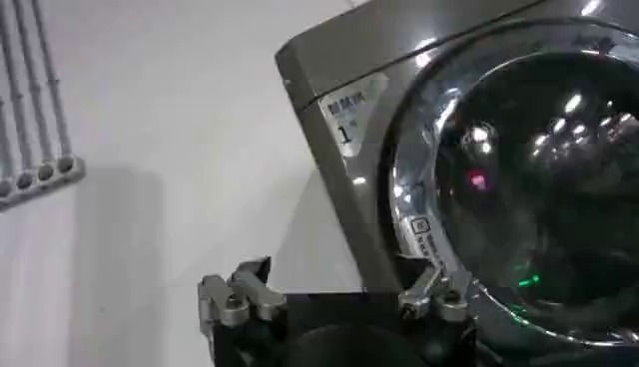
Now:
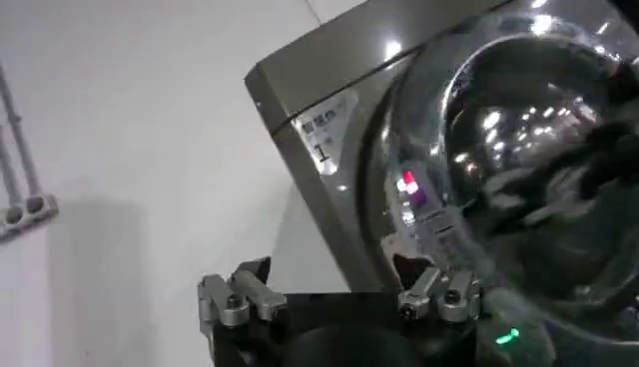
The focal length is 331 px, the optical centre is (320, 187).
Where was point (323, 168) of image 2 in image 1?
[345, 150]
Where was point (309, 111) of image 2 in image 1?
[336, 91]
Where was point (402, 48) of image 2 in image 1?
[438, 36]
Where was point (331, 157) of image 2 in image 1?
[354, 140]
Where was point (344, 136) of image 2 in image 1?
[370, 120]
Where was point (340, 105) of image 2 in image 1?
[368, 89]
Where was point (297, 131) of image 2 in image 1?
[322, 110]
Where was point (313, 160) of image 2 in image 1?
[335, 141]
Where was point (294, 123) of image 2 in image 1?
[320, 102]
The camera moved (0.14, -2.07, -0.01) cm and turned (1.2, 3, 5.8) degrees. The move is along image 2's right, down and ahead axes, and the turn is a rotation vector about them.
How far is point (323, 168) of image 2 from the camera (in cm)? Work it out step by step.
In image 1: (345, 150)
Lens distortion: small
With the camera's turn undone = (345, 150) rotated by (-1.2, -3, -5.8) degrees = (324, 156)
Disparity in y = 156 - 168 = -12 px
Pixels from centre = 156 - 187 = -31 px
Depth = (focal length * move down - pixels from centre * move ahead) / disparity = (331 * (-2.07) - (-31) * (-0.01)) / (-12) = (-685.17 - 0.31) / (-12) = -685.48 / (-12) = 57.1 cm
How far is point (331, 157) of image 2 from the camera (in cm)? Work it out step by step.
In image 1: (354, 140)
Lens distortion: small
With the camera's turn undone = (354, 140) rotated by (-1.2, -3, -5.8) degrees = (332, 145)
Disparity in y = 145 - 157 = -12 px
Pixels from centre = 145 - 187 = -42 px
Depth = (focal length * move down - pixels from centre * move ahead) / disparity = (331 * (-2.07) - (-42) * (-0.01)) / (-12) = (-685.17 - 0.42) / (-12) = -685.59 / (-12) = 57.1 cm
